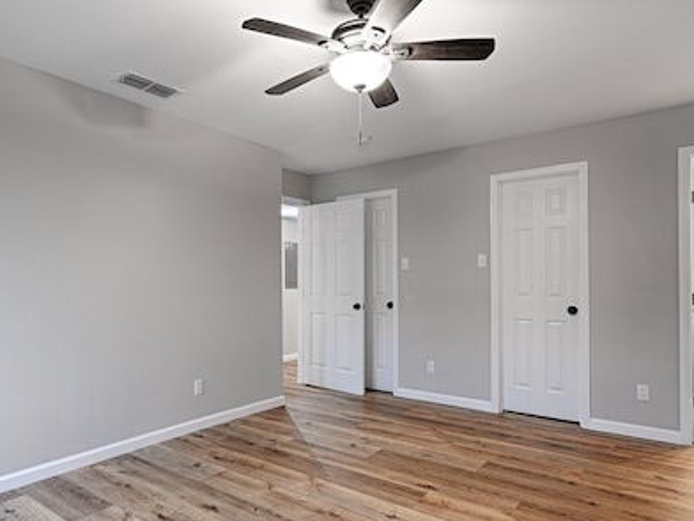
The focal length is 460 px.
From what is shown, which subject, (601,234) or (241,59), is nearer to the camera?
(241,59)

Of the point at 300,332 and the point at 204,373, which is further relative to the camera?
the point at 300,332

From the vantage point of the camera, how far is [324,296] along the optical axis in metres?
5.36

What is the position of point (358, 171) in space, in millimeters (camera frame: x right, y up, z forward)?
(78, 986, 5373)

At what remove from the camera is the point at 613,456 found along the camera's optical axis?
3.46 meters

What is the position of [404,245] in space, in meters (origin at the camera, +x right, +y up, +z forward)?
(0.55, 0.14, 5.02)

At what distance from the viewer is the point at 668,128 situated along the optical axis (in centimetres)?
394

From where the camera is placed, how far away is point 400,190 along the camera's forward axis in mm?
5075

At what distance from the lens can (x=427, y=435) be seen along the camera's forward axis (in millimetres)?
3746

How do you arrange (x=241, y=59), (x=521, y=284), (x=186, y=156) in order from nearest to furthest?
1. (x=241, y=59)
2. (x=186, y=156)
3. (x=521, y=284)

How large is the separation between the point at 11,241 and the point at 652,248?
14.7 ft

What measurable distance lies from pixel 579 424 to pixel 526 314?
100cm

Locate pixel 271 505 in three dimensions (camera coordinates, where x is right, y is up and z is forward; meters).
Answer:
(-0.42, -1.34, 2.41)

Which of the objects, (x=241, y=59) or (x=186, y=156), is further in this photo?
(x=186, y=156)

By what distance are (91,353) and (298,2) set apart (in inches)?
94.9

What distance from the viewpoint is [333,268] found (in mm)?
5321

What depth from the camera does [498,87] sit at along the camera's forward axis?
3337 millimetres

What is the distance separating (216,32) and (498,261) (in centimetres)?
321

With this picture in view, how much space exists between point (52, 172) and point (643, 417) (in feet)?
15.1

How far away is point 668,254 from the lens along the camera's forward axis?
3.89 m

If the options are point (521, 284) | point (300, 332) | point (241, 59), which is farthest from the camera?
point (300, 332)

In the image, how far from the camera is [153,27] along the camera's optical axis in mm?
2324

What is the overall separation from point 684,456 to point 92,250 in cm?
428
